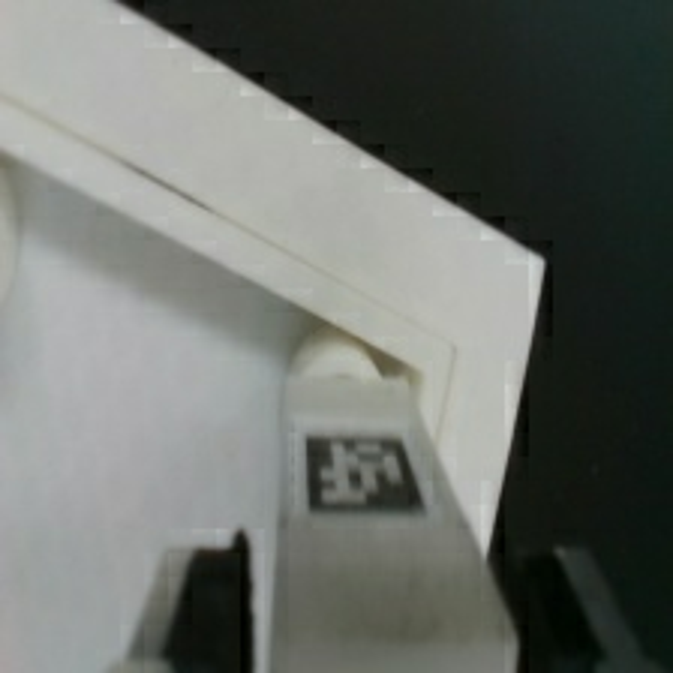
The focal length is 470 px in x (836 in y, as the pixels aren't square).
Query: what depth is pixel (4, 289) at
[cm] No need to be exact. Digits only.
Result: 14
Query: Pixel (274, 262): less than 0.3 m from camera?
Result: yes
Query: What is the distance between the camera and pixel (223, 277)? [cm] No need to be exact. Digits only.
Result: 15
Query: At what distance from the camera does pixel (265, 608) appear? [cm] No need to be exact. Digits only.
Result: 16
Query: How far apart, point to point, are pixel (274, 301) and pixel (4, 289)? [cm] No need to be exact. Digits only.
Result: 8
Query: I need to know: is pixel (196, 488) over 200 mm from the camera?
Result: no
